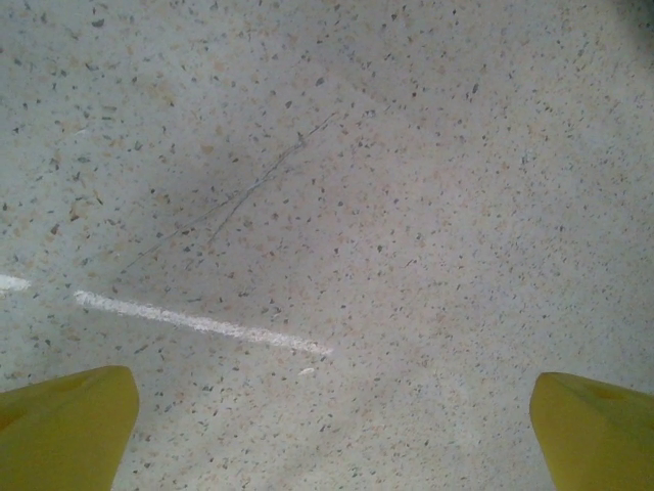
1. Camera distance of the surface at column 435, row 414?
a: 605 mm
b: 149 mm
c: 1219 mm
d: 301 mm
d
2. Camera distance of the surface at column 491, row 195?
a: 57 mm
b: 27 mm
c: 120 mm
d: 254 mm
d
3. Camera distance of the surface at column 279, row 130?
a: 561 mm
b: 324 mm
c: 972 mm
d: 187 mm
d
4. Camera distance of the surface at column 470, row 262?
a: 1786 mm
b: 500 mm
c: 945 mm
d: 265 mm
d
